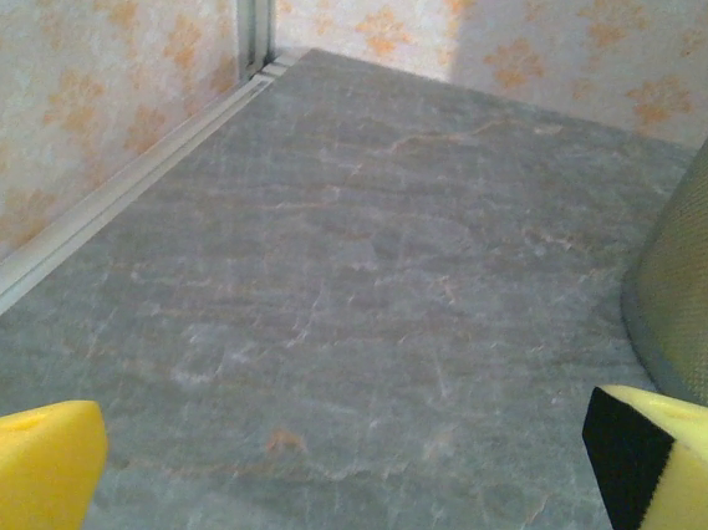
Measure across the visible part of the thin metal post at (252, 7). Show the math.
True size: about 4.2 cm
Edges: (237, 7), (274, 7)
Apparent size = 274 - 237 = 37 px
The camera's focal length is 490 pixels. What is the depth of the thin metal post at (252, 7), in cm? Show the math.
Distance = focal length * true size / apparent size = 490 * 4.2 / 37 = 55.6 cm
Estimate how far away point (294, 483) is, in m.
0.22
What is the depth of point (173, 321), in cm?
27.4
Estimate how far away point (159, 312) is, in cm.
27.7
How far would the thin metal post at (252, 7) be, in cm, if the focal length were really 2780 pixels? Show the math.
Distance = focal length * true size / apparent size = 2780 * 4.2 / 37 = 315.6 cm
